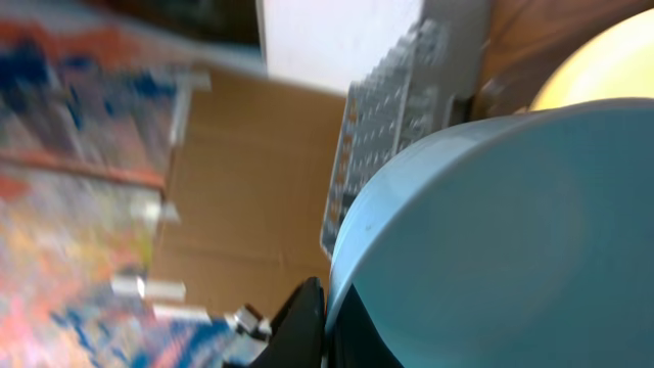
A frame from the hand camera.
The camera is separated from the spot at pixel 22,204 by 101.7 cm.
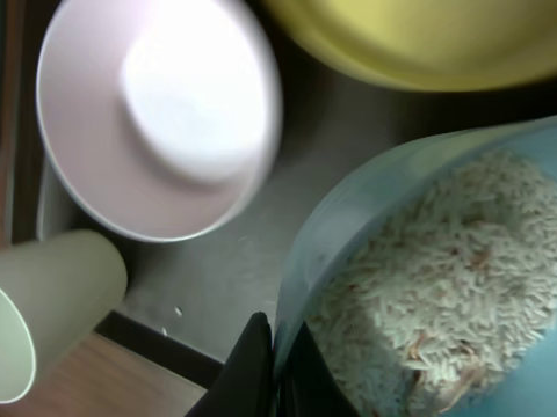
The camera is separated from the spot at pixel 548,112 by 16.6 cm.
